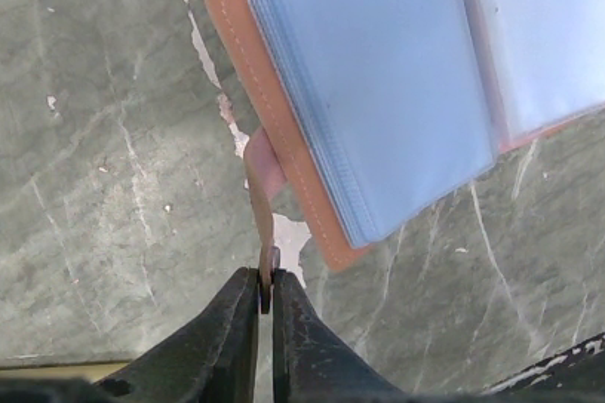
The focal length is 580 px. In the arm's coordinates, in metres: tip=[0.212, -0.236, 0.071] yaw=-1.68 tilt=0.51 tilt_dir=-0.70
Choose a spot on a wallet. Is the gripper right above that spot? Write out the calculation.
Wallet: at (478, 6)
Spot straight below the gripper: (243, 189)
Gap right in the picture ≈ 0.076 m
Gap up in the picture ≈ 0.060 m
Picture right, in the arm's axes = (cos(yaw), sin(yaw)) = (cos(-1.68), sin(-1.68)) = (-0.109, -0.994)
Picture up, in the arm's axes = (-sin(yaw), cos(yaw)) = (0.994, -0.109)
Move = gap right × picture right + gap up × picture up = 0.076 × (-0.109, -0.994) + 0.060 × (0.994, -0.109) = (0.051, -0.082) m
New position = tip + move = (0.212, -0.236) + (0.051, -0.082) = (0.263, -0.318) m
Distance to move = √(0.051² + (-0.082)²) = 0.097 m
Lined up (within 0.02 m)? 0.097 ≥ 0.02, so no
